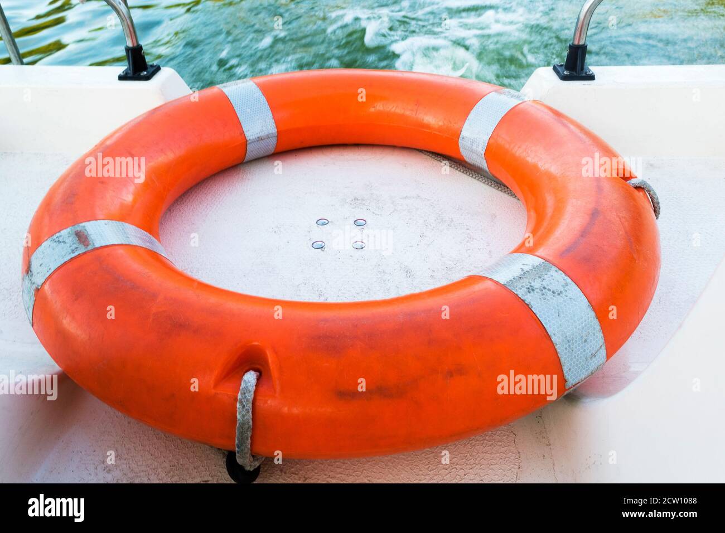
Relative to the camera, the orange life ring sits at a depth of 3.2 feet.
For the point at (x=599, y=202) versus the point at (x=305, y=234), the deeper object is the point at (x=305, y=234).
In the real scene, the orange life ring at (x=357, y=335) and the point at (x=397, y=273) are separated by 1.0 feet, point to point.
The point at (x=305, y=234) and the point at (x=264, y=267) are 0.3 feet apart.
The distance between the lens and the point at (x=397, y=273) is 4.1 feet.
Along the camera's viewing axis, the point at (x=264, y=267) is 4.2 feet out.
